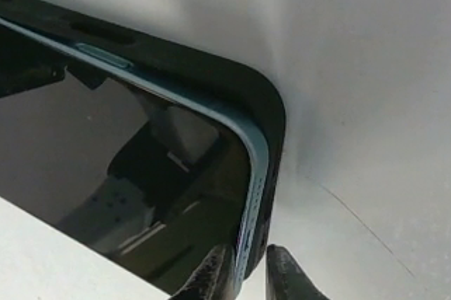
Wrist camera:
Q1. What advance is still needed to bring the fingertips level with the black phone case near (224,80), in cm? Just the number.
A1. 2.9

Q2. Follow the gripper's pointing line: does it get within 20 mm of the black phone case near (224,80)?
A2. No

